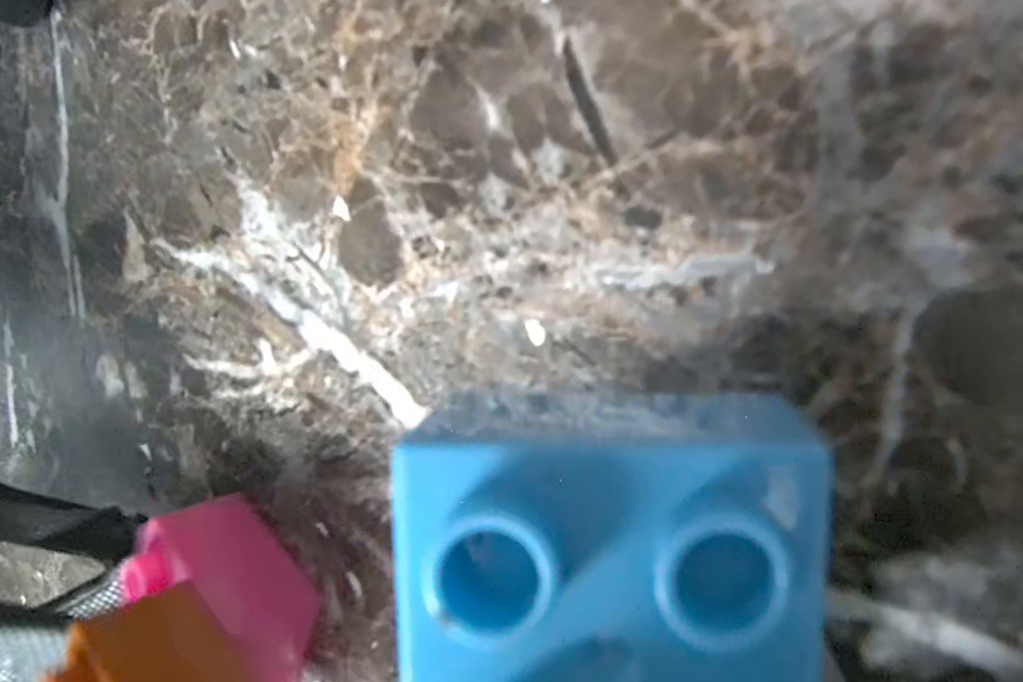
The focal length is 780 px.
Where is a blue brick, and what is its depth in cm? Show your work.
Pixel: (607, 531)
Opposite edges: (398, 633), (822, 633)
Span in the image = 822 - 398 = 424 px
Physical span ≈ 3.6 cm
Distance = focal length · physical span / span in the image = 780 · 3.6 / 424 = 6.6 cm
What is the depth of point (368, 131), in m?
0.13
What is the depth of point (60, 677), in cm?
12.6
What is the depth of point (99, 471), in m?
0.21
